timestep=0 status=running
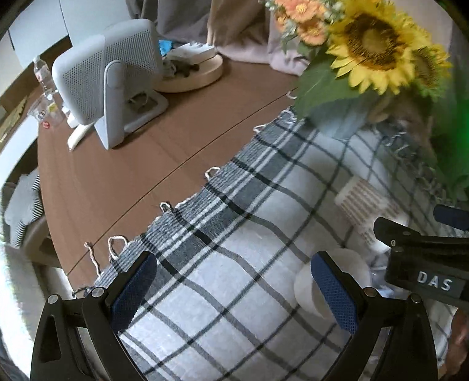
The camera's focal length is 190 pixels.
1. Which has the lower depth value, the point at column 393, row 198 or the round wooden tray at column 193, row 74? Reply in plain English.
That would be the point at column 393, row 198.
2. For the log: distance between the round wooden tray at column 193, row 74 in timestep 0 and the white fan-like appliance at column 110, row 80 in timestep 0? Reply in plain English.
It comes to 7.5 inches.
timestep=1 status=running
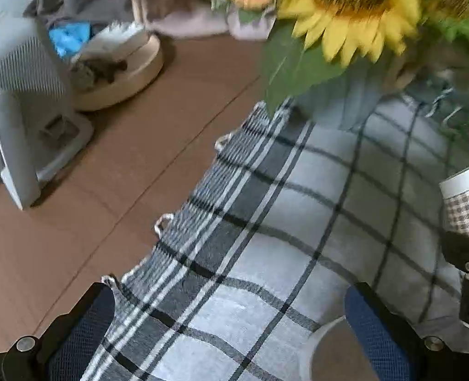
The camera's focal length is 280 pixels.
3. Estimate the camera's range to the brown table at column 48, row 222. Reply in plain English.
Roughly 10.6 inches.
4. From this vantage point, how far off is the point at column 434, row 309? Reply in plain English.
7.7 inches or so.
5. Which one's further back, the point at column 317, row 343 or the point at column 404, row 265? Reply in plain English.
The point at column 404, row 265 is the more distant one.
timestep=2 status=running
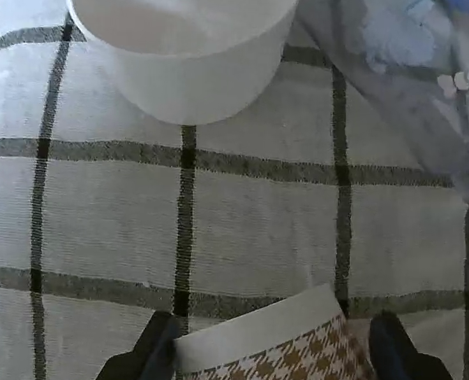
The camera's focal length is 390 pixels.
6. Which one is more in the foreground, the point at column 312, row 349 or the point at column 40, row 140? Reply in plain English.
The point at column 312, row 349 sits closer.
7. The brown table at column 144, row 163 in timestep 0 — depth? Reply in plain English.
Roughly 10.2 inches from the viewpoint.
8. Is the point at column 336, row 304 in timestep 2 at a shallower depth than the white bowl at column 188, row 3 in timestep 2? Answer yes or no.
Yes
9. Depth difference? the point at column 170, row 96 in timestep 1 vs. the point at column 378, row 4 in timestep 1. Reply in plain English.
That's about 9.7 inches.
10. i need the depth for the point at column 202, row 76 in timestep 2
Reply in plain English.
Looks like 4.1 inches.
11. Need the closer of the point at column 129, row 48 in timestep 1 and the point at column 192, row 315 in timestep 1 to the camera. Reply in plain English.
Going with the point at column 192, row 315 in timestep 1.
